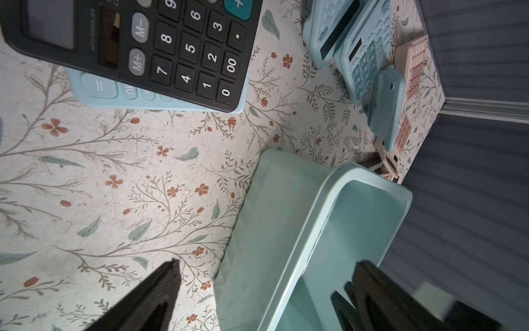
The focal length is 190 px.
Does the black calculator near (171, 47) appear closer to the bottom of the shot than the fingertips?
no
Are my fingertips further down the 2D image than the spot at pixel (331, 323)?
no
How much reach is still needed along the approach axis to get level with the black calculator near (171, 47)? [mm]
101 mm
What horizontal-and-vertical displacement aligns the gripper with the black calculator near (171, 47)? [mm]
left: 70 mm; up: 99 mm
